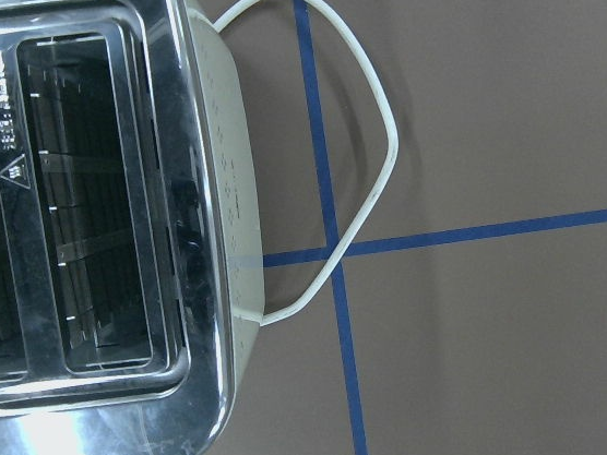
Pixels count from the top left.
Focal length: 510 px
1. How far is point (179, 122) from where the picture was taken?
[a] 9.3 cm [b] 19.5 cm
b
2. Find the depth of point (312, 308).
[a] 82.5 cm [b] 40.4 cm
b
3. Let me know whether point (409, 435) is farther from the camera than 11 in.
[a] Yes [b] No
a
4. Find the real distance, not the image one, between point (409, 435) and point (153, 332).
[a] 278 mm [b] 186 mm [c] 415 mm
a
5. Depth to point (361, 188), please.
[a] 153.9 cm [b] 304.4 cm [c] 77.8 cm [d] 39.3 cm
d
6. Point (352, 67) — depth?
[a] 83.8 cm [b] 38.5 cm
b
